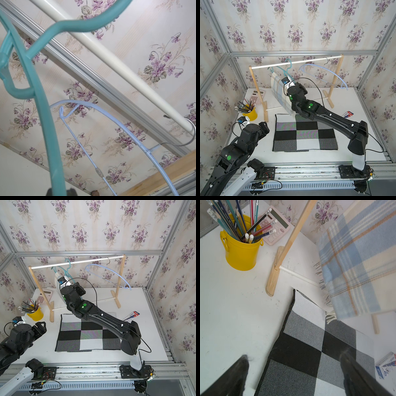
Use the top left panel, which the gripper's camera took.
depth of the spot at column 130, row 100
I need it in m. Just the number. 0.496
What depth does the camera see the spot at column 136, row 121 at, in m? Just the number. 0.515
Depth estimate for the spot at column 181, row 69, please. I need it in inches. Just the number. 20.4
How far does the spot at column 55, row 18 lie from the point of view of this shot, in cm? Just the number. 14.0
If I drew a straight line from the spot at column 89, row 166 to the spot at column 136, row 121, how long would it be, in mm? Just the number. 277
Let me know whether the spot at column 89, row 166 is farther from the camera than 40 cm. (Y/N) Y.
